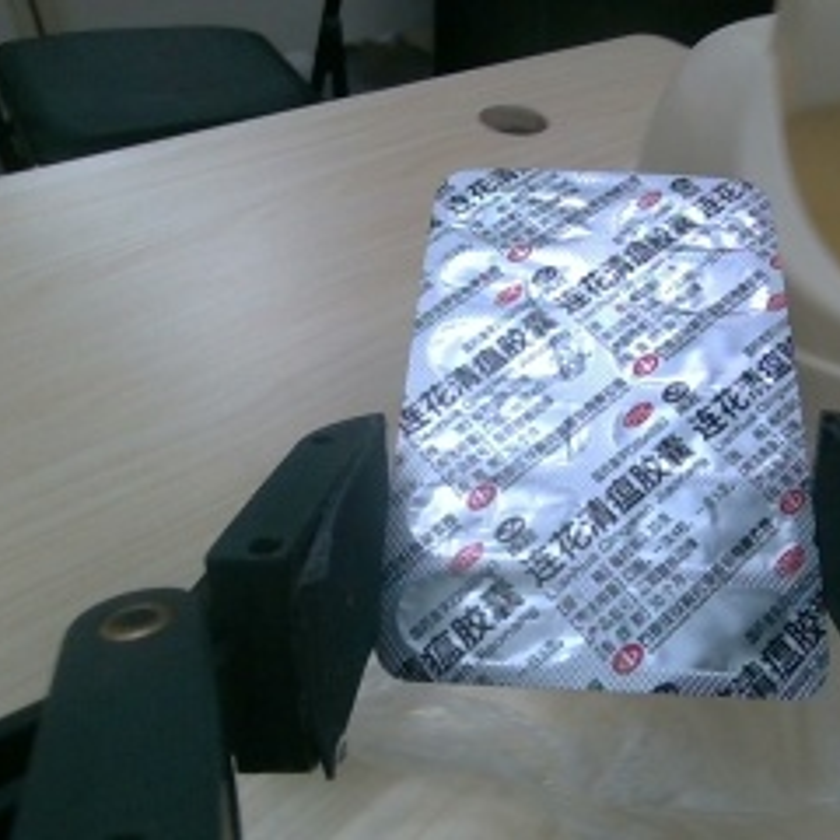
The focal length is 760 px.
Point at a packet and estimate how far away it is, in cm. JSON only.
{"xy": [603, 554], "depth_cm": 9.3}
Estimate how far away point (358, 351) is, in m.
0.340
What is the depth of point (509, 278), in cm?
11.3
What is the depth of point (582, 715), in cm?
23.1
